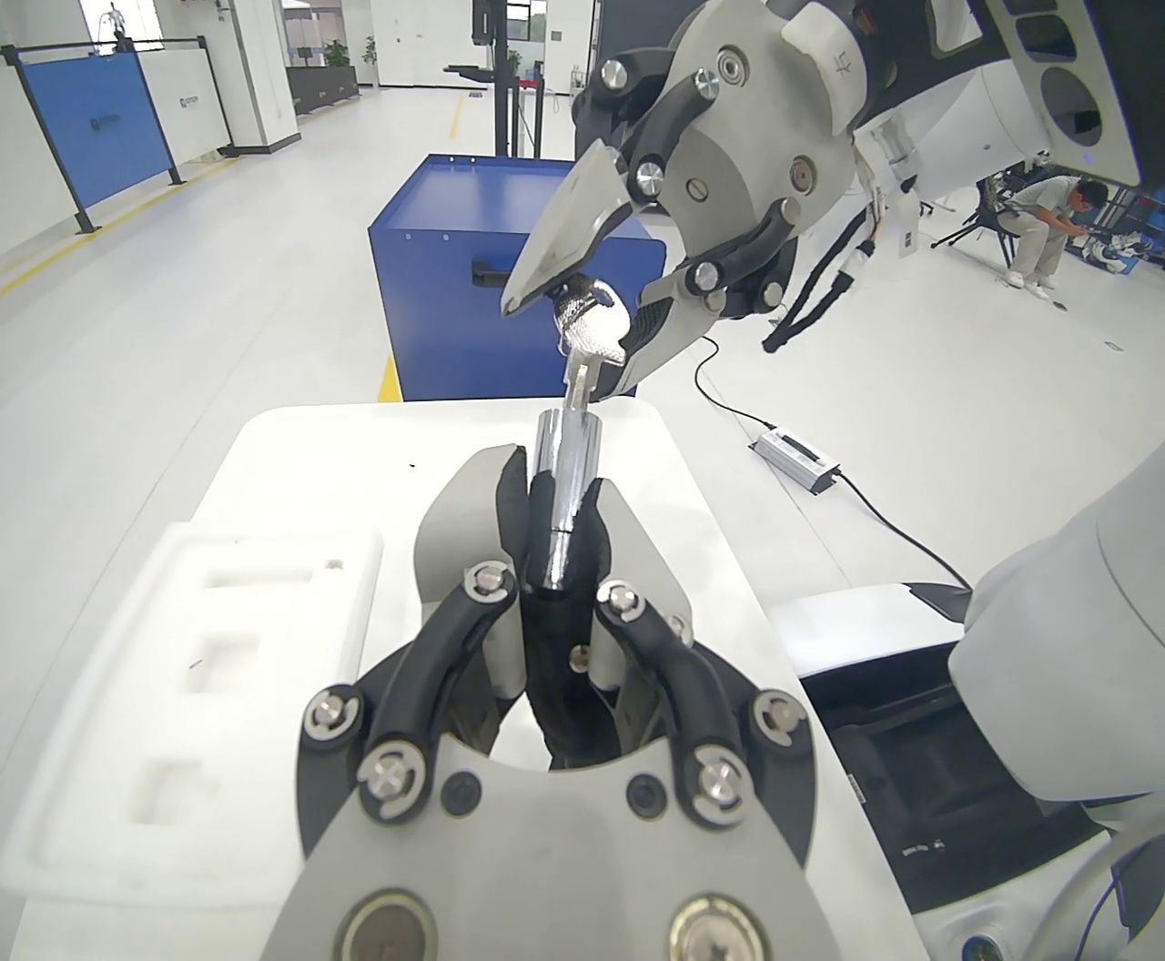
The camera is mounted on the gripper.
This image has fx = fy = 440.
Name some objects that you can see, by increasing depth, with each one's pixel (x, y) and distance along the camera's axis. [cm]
- white foam tray: [166, 776], 27.4 cm
- blue metal cabinet: [450, 338], 66.0 cm
- silver power adapter: [815, 470], 145.8 cm
- black chair: [986, 217], 356.6 cm
- green potted plant: [335, 53], 523.5 cm

